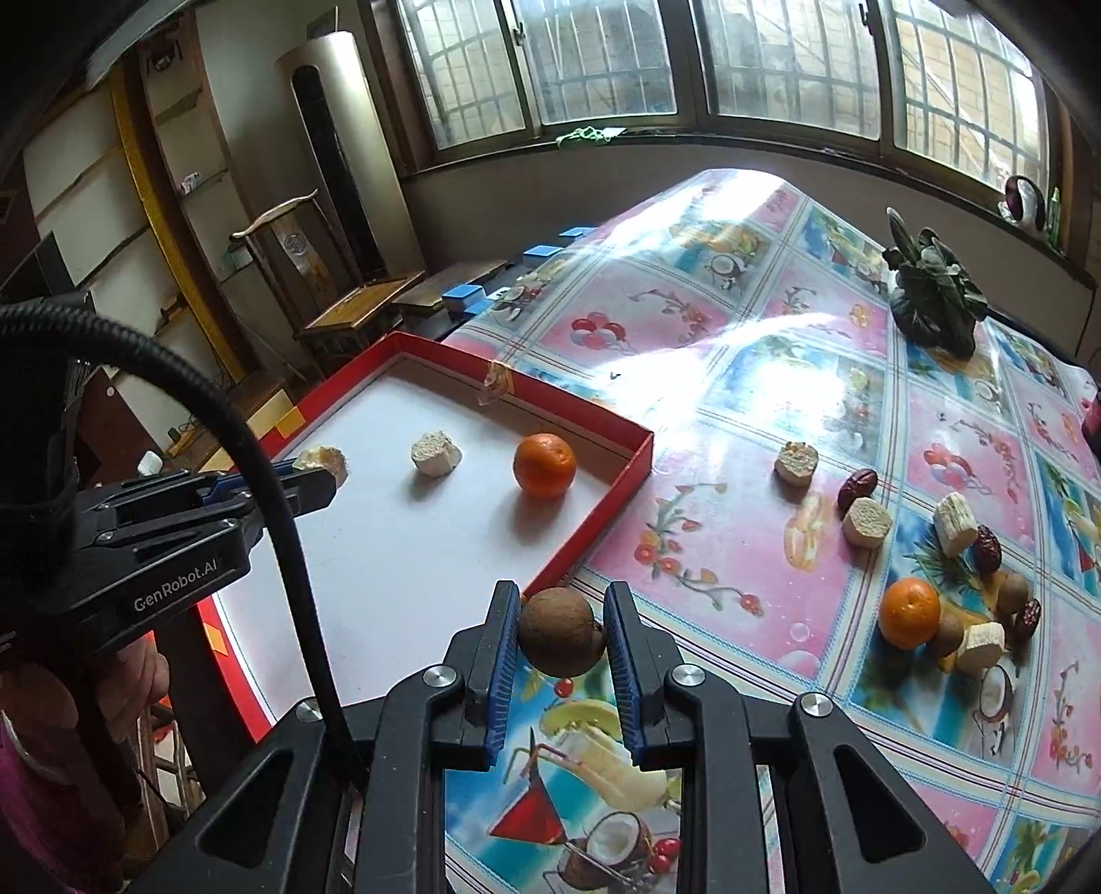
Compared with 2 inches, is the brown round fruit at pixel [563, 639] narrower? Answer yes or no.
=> yes
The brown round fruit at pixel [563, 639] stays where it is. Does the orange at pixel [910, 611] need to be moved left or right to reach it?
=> left
